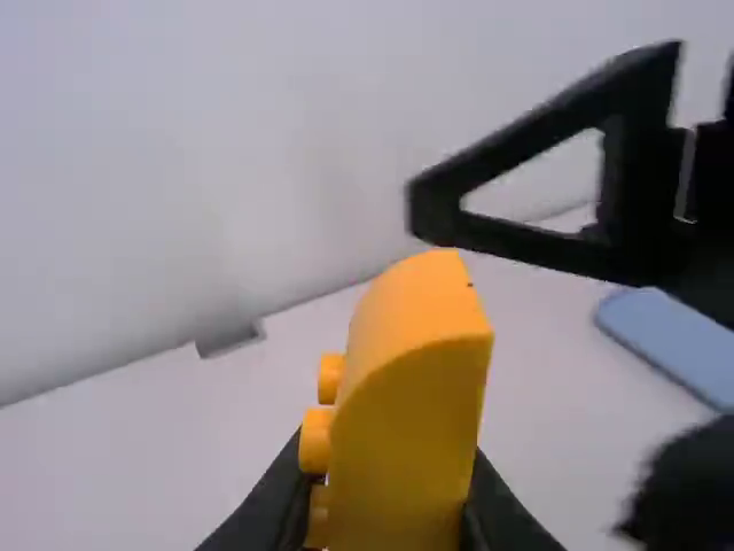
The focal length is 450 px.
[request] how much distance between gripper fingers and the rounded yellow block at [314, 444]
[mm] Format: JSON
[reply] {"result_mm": 34}
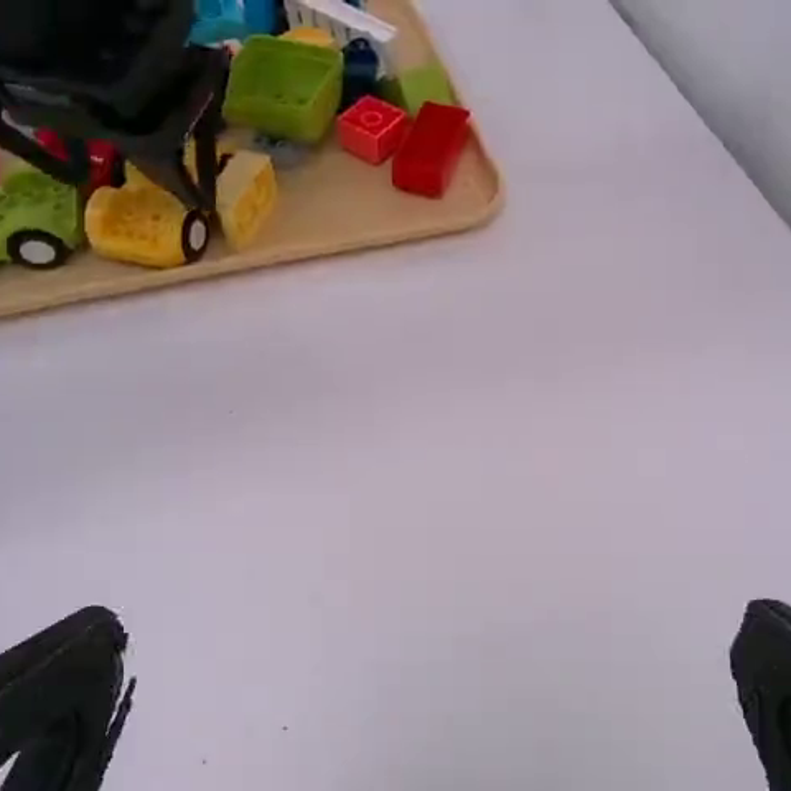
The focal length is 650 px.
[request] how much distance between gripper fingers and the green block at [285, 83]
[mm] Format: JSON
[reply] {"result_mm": 399}
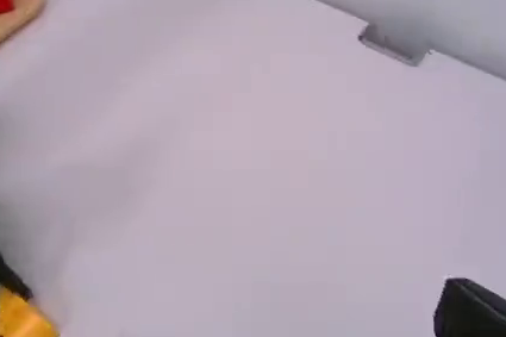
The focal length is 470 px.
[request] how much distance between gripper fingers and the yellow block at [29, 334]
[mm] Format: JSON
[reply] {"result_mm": 281}
